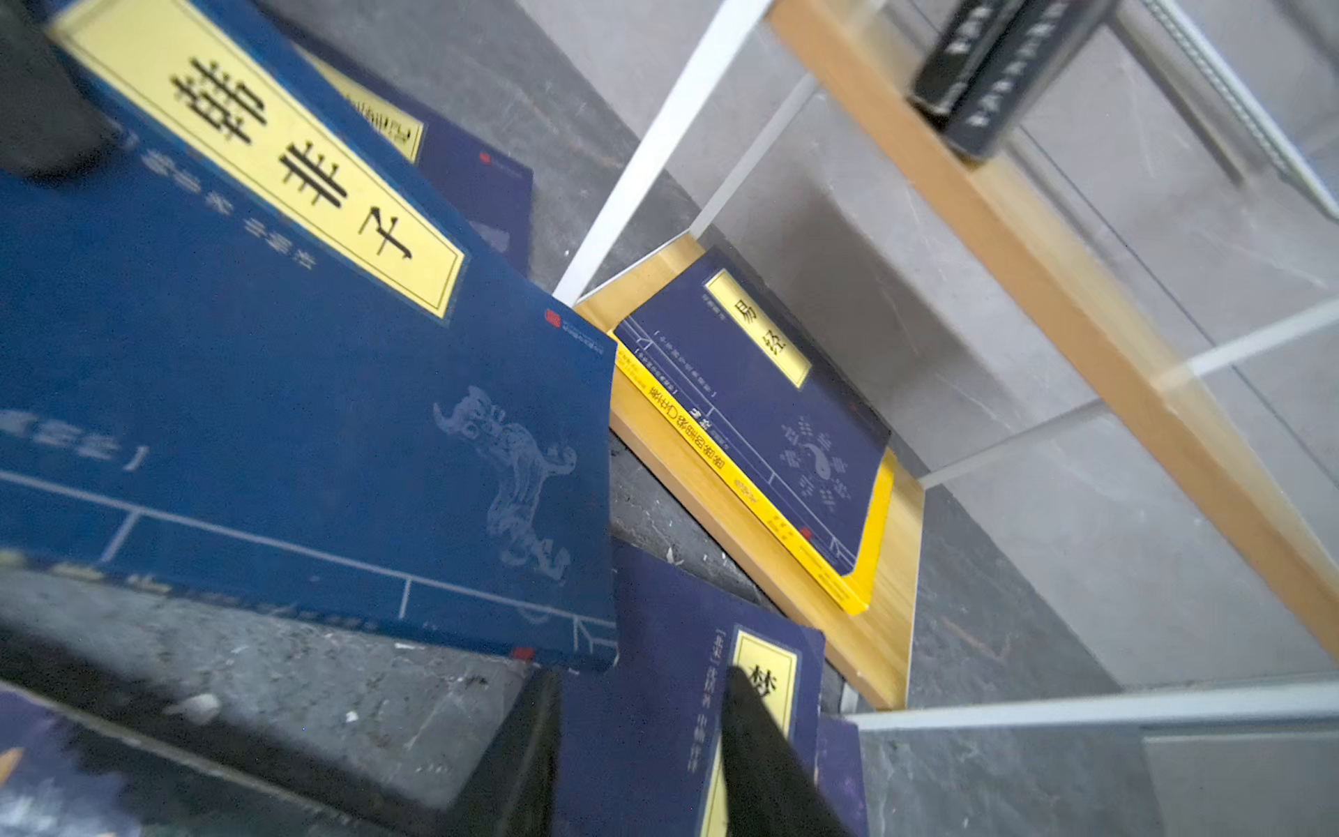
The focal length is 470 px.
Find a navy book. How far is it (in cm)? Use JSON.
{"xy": [304, 408], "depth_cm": 11.5}
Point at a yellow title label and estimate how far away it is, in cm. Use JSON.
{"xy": [150, 44], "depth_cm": 10.7}
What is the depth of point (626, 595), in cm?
22.8
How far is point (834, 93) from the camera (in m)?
0.145
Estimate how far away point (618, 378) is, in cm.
27.3
